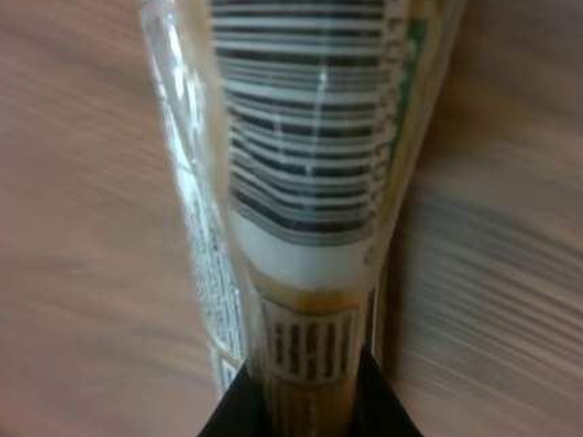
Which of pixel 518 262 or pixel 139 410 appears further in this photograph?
pixel 139 410

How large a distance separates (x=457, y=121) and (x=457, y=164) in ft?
0.04

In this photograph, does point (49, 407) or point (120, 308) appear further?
point (49, 407)

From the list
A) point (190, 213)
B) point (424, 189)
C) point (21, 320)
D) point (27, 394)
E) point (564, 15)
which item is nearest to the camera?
point (564, 15)

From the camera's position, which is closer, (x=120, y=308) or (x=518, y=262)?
(x=518, y=262)

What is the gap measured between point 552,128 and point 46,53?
0.14 meters

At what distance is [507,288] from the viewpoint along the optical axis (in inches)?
4.94

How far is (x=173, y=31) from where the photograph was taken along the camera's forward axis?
4.38 inches

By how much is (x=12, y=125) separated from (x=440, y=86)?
5.18 inches

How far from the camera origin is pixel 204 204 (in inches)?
5.40

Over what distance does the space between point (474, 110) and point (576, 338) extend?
0.258ft

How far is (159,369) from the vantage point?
19.3 cm

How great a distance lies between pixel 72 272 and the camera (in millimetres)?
175

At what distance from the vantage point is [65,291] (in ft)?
0.60

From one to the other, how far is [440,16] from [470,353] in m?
0.10

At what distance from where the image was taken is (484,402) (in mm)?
151

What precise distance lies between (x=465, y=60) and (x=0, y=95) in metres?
0.14

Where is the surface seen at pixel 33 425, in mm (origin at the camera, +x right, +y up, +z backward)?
(-145, -117, -256)

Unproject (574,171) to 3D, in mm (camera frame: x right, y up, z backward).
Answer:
(69, 11, -103)

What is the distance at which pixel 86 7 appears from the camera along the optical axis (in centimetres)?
11.6

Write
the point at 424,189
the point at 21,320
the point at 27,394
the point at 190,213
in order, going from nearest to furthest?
the point at 424,189 < the point at 190,213 < the point at 21,320 < the point at 27,394

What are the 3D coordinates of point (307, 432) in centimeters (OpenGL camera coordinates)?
(0.2, -3.0, -6.2)

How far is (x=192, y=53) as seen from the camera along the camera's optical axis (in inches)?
4.38
